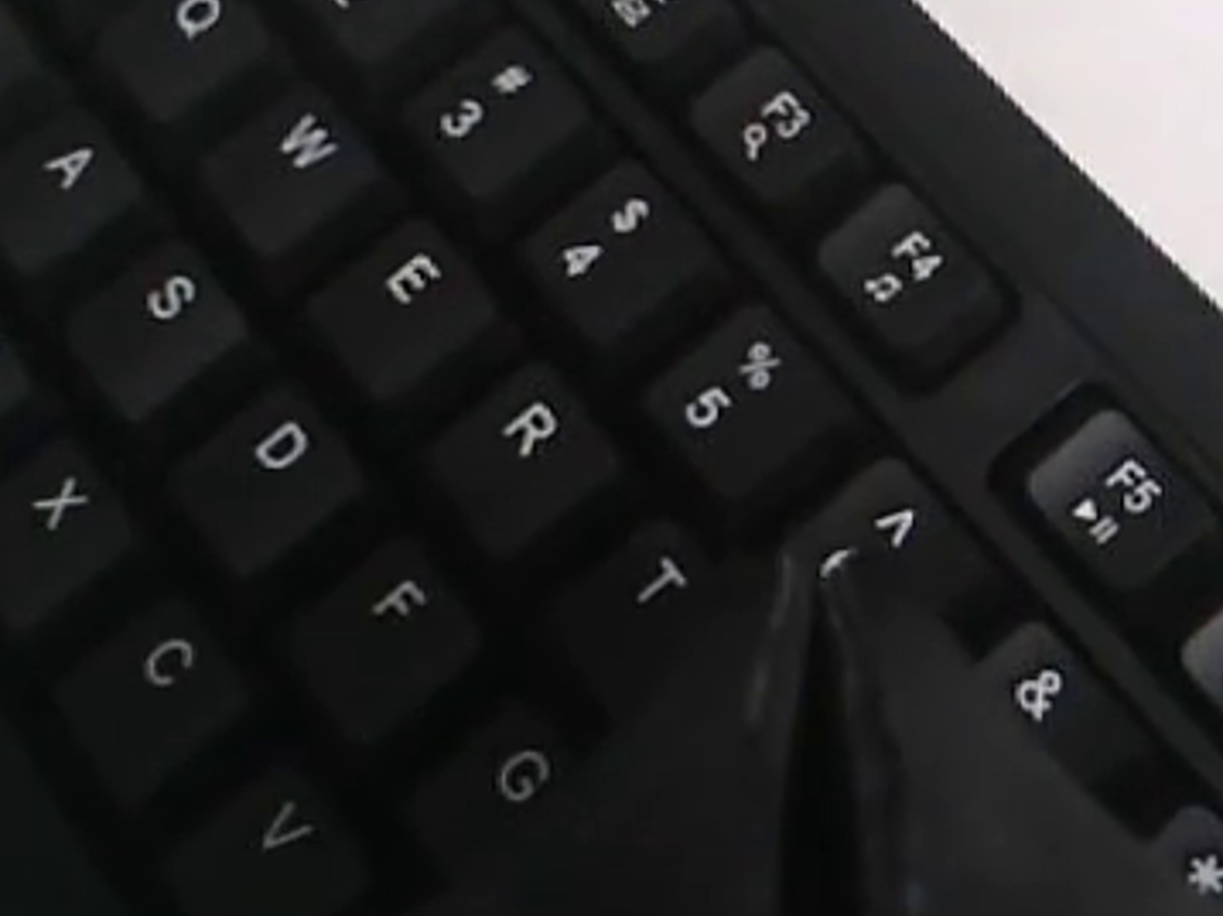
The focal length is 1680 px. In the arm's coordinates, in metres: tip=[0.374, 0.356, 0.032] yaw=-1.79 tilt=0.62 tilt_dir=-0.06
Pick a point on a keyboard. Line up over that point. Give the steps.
Keyboard: at (339, 206)
Going straight down, the gripper lands at: (834, 759)
Gap right in the picture ~ -0.048 m
Gap up in the picture ~ 0.051 m
Picture right, in the arm's axes = (cos(yaw), sin(yaw)) = (cos(-1.79), sin(-1.79)) = (-0.217, -0.976)
Picture up, in the arm's axes = (-sin(yaw), cos(yaw)) = (0.976, -0.217)
Move = gap right * picture right + gap up * picture up = -0.048 * (-0.217, -0.976) + 0.051 * (0.976, -0.217) = (0.060, 0.036) m
Target = tip + move = (0.374, 0.356) + (0.060, 0.036) = (0.434, 0.392) m
Length of the move = sqrt(0.060**2 + 0.036**2) = 0.070 m
Lined up already (within 0.02 m)? 0.070 >= 0.02, so no
